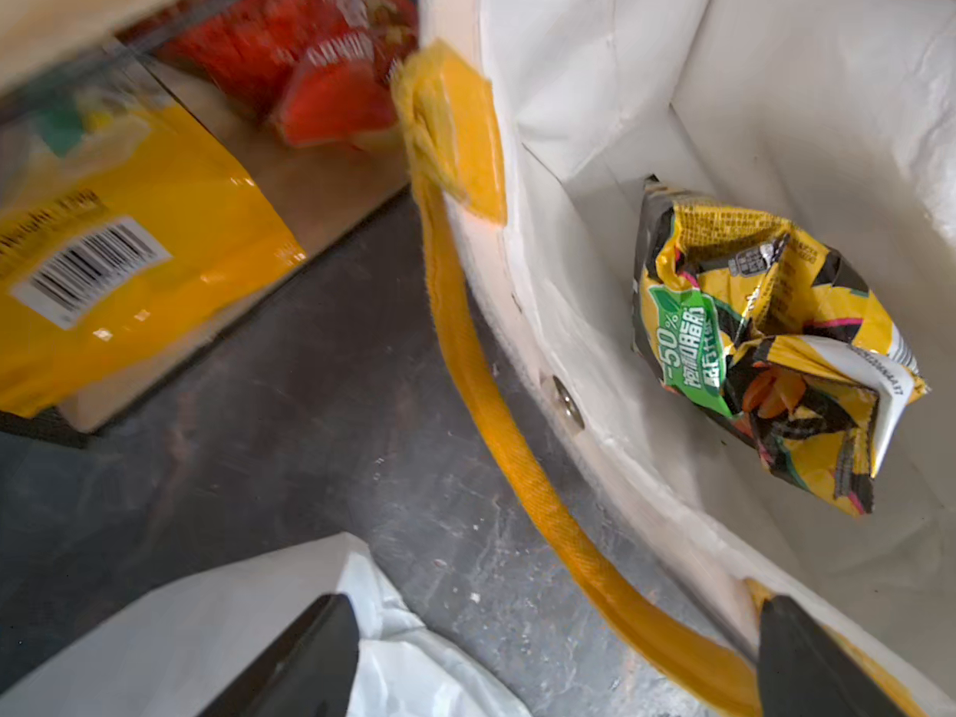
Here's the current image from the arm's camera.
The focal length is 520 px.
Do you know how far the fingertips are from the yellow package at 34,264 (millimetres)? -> 219 millimetres.
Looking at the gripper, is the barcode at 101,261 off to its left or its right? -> Left.
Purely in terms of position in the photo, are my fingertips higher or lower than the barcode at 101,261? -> Lower.
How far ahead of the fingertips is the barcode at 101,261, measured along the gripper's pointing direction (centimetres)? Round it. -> 13 centimetres.
